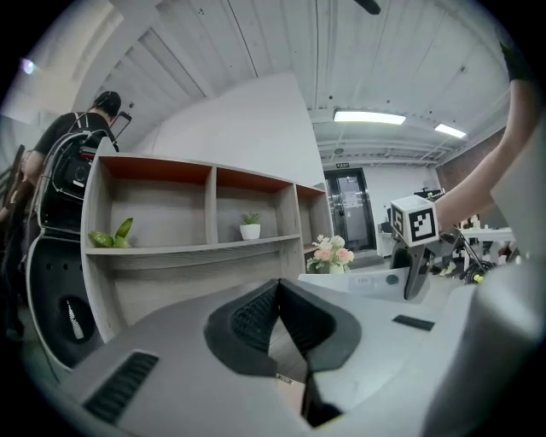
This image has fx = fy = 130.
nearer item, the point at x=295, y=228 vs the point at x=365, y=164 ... the point at x=295, y=228
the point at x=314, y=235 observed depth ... 0.72 meters
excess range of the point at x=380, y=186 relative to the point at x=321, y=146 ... 0.59 meters
